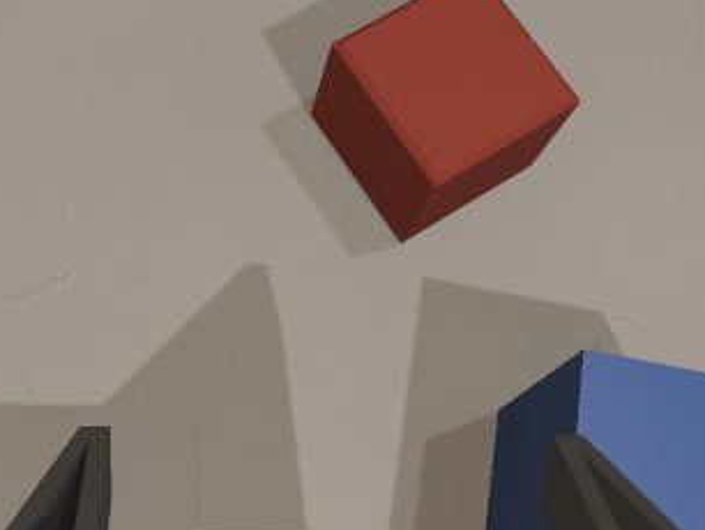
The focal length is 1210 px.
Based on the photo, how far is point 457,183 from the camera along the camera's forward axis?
254 mm

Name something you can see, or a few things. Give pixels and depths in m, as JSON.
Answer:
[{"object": "block", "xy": [438, 102], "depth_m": 0.249}]

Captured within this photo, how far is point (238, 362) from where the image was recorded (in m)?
0.26

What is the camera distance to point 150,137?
0.28 m

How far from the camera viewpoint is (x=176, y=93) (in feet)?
0.92

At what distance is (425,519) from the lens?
0.853ft
